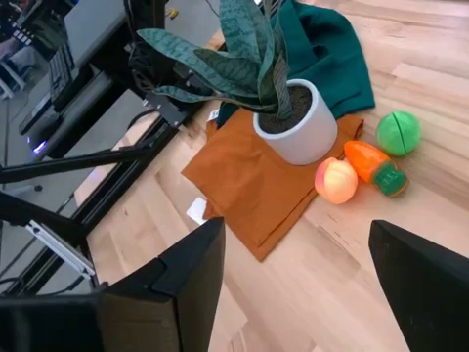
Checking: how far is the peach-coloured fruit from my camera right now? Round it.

36 cm

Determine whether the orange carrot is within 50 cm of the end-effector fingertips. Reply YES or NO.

YES

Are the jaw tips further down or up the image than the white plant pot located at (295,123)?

Down

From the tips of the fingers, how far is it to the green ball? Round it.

29 cm

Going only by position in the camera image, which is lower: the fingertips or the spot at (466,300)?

The spot at (466,300)

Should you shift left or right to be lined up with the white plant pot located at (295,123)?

Right

